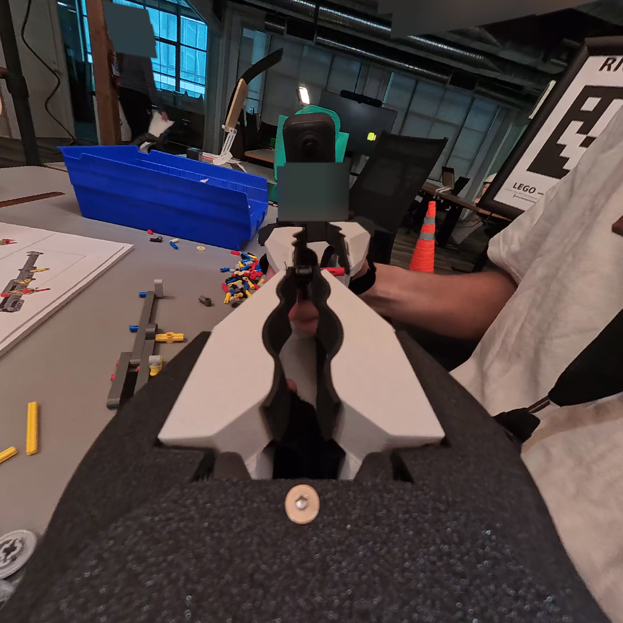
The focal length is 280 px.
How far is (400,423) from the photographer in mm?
68

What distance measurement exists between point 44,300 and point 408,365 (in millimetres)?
343

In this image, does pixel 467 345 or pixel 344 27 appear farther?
pixel 344 27

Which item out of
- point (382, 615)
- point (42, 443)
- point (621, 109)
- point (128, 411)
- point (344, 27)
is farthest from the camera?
point (344, 27)

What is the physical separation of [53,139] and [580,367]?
6.280 metres

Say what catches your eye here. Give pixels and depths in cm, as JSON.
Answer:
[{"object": "blue bin", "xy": [166, 195], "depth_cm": 43.9}, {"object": "long grey lego assembly", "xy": [140, 342], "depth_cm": 25.0}, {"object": "open instruction booklet", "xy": [24, 279], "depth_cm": 28.9}, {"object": "grey table", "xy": [79, 389], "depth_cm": 20.7}]

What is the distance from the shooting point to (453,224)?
4.071 meters

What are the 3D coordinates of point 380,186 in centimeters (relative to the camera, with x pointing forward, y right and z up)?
(129.2, 31.4, 57.2)

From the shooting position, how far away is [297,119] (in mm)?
231

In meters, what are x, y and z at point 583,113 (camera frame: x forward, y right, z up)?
(0.513, 0.489, 0.356)

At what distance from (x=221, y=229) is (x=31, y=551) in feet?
1.386

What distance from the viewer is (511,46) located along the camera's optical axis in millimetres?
4012

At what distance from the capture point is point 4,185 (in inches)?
19.66

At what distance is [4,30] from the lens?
52.3 cm

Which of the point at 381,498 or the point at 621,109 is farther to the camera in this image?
the point at 621,109

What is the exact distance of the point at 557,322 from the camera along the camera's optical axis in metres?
0.228

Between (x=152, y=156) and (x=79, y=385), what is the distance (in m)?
0.561

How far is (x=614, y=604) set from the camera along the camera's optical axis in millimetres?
145
